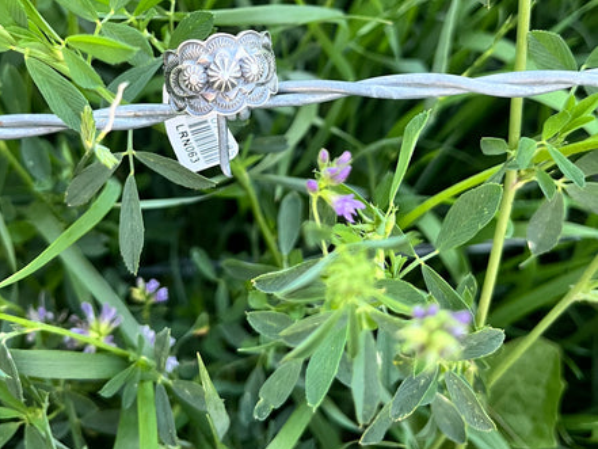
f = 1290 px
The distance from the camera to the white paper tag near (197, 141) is 26 cm.
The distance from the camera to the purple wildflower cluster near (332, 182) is 23 cm.
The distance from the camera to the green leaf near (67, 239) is 27 cm.
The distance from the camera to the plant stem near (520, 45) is 26 cm.
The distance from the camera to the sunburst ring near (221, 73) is 25 cm.
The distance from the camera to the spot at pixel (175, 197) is 36 cm.
